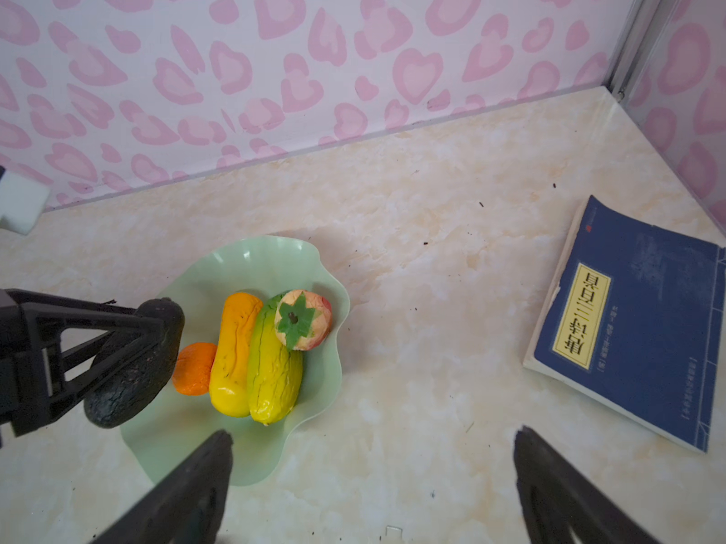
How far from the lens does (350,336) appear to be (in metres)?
0.330

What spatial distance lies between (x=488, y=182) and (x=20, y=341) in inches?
17.37

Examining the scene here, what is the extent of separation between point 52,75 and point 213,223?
287 millimetres

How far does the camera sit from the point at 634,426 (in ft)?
0.783

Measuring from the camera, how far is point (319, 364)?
29.1cm

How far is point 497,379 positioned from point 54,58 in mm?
669

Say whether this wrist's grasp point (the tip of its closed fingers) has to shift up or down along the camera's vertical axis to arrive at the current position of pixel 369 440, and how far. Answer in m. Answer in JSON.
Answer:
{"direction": "down", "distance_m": 0.093}

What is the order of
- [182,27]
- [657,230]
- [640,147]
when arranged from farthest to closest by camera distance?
1. [182,27]
2. [640,147]
3. [657,230]

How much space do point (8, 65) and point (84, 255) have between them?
25.3cm

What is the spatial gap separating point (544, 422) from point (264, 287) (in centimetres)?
30.5

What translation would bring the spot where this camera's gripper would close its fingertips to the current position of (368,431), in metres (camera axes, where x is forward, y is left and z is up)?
(0.187, -0.004, -0.087)

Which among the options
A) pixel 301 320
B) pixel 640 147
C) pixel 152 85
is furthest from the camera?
pixel 152 85

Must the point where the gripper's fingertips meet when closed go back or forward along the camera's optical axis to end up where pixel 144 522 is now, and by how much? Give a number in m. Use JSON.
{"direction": "back", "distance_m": 0.032}

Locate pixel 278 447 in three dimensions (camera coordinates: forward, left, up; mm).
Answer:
(235, 64, -125)

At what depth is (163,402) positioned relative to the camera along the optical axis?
29.9 centimetres

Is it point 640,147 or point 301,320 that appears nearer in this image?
point 301,320

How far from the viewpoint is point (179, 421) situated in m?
0.291

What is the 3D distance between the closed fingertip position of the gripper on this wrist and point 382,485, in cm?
20.3

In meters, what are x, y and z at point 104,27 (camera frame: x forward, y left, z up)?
(0.400, 0.331, 0.294)

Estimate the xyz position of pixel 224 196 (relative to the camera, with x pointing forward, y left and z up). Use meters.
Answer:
(0.498, 0.223, 0.113)

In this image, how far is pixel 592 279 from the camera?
0.281 m

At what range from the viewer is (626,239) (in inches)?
11.72

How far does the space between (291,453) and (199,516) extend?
0.753 feet

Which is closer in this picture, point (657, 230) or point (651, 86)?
point (657, 230)

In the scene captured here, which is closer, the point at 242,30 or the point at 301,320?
the point at 301,320

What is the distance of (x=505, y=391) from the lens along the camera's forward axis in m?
0.271

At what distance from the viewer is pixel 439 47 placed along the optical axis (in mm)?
426
